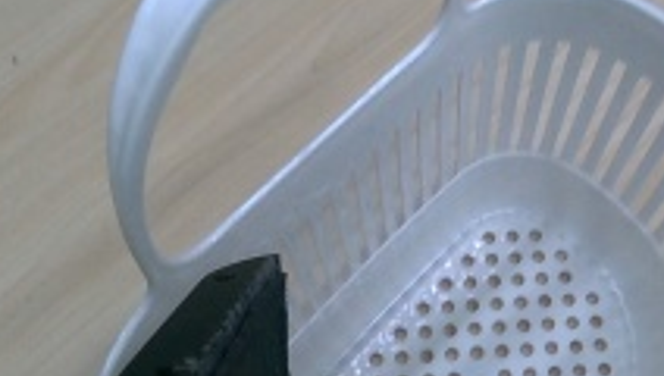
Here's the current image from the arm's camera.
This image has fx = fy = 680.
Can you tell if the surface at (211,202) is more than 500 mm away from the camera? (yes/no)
no
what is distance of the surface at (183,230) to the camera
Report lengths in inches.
I'd estimate 10.5 in.
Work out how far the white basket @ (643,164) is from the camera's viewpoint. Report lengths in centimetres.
The depth is 19.2 cm.
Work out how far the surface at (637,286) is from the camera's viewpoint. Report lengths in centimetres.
Looks like 21.5 cm.
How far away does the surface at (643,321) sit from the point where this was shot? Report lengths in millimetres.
214 mm or so.
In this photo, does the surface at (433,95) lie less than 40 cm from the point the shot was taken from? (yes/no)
yes
